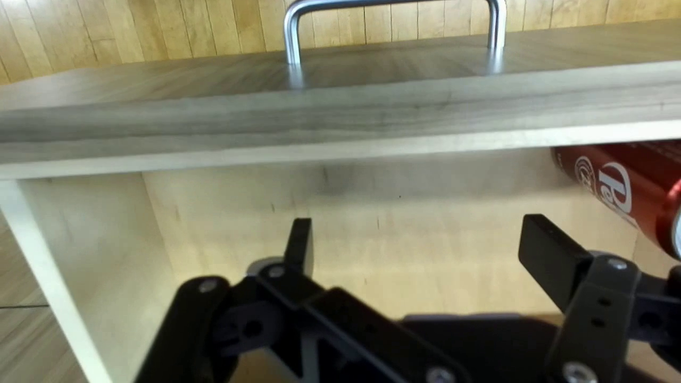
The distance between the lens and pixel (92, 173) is 0.158 meters.
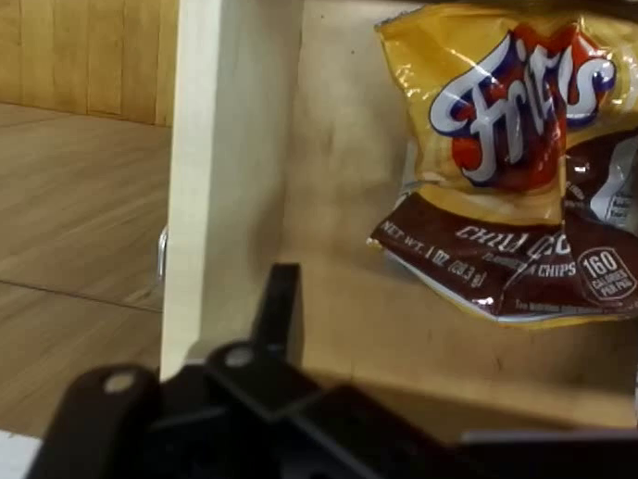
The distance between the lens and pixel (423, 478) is 0.078 meters.
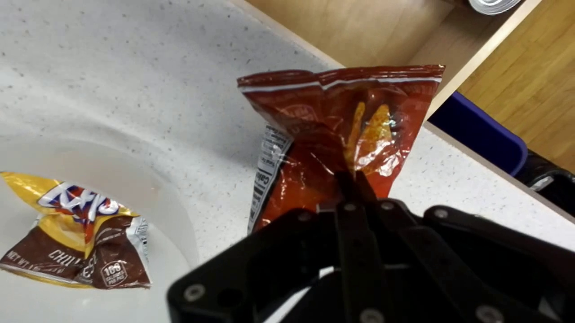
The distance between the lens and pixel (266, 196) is 0.175 meters.
